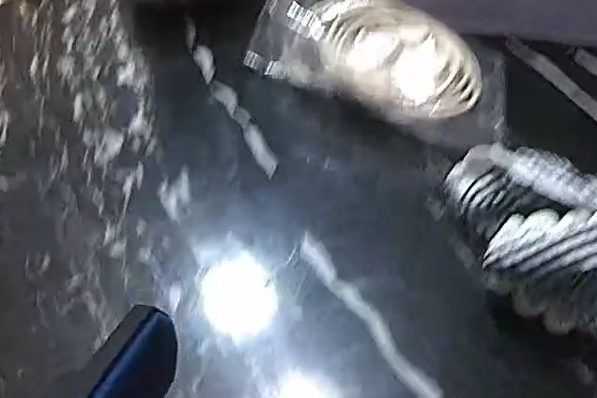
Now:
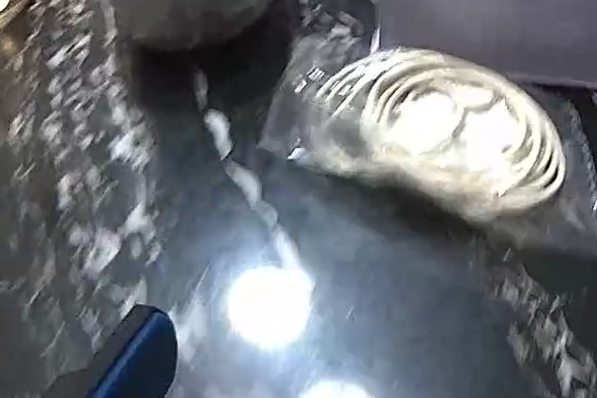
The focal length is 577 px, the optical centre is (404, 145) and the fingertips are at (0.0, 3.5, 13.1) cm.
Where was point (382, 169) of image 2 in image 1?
[334, 81]
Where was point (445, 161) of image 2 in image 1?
[384, 78]
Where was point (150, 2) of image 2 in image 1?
out of view
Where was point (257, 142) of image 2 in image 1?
[238, 62]
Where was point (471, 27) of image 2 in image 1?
out of view
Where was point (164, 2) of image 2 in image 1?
out of view
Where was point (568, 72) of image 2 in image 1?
[494, 24]
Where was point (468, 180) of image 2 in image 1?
[398, 91]
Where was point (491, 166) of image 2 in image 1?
[419, 83]
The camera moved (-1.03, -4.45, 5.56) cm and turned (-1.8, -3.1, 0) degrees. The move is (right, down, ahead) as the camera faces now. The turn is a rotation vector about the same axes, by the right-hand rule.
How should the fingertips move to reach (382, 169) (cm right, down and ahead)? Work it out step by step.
Match in image 1: (334, 81)
Lens distortion: small
Without the rotation = (334, 81) rotated by (1.8, 3.1, 0) degrees = (365, 63)
Shift in y = 63 - 169 = -106 px
Pixels from centre = 63 - 145 = -82 px
Depth = (focal length * move down - pixels from centre * move ahead) / shift = (577 * (-4.45) - (-82) * 5.56) / (-106) = (-2567.65 - (-455.92)) / (-106) = -2111.73 / (-106) = 19.9 cm
Right of the camera = (x - centre x) * depth / focal length = (382 - 404) * 19.9 / 577 = -0.8 cm
Down from the camera = (y - centre y) * depth / focal length = (169 - 145) * 19.9 / 577 = 0.8 cm
From the fingertips = (right, down, depth) - fingertips = (-0.8, 0.8, 19.9) - (0.0, 3.5, 13.1) = (-0.8, -2.7, 6.8) cm
Would closing now pinch that exact spot? no
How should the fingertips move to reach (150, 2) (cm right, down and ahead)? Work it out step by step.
Match in image 1: out of view, so can't triangulate
Depth ~ 21.9 cm
Right of the camera ~ -10.6 cm
Down from the camera ~ -5.9 cm
From the fingertips = (right, down, depth) - fingertips = (-10.6, -5.9, 21.9) - (0.0, 3.5, 13.1) = (-10.6, -9.4, 8.8) cm
Would closing now pinch that exact spot? no
